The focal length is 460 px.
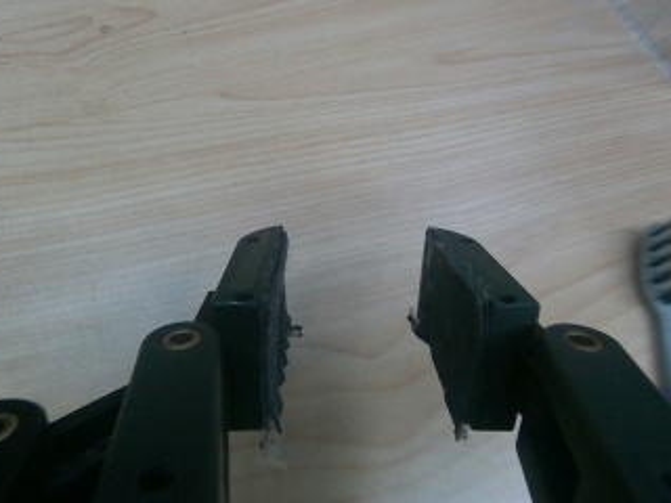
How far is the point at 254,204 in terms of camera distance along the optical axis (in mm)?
152

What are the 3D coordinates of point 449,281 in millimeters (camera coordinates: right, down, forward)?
(22, 6, 91)

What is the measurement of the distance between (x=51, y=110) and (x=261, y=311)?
13.4cm

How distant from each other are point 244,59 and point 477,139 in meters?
0.096

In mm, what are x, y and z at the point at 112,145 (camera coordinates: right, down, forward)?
(-78, -37, 154)

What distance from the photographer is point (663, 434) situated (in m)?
0.056

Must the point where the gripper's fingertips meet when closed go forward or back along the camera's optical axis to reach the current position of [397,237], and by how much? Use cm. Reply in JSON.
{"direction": "forward", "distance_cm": 4.2}

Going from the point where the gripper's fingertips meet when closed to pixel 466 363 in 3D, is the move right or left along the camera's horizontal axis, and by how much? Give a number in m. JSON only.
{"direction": "right", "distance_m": 0.019}

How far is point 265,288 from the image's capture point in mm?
81

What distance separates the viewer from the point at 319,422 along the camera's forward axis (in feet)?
0.417

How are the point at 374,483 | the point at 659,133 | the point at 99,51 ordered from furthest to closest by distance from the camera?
the point at 659,133 → the point at 99,51 → the point at 374,483

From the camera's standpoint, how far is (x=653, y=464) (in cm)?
5.2

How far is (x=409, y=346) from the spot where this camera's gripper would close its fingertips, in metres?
0.039

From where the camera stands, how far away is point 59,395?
12.0 centimetres

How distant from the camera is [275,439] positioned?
123mm

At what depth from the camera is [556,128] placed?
184mm

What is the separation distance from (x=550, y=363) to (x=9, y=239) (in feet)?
0.494

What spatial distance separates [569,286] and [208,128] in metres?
0.136

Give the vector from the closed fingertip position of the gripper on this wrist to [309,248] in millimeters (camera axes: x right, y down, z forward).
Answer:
(-13, -7, 36)

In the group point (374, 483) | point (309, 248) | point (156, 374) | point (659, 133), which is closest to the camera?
point (156, 374)

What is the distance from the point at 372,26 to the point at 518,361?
16.4cm

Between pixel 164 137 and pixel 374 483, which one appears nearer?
pixel 374 483

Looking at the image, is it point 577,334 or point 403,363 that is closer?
point 577,334

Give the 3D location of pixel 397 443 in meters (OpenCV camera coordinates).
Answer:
(0.017, 0.054, 0.128)

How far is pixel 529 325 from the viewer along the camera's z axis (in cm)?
7.7

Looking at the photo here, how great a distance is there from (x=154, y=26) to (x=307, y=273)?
0.122 meters

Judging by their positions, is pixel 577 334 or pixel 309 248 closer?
pixel 577 334
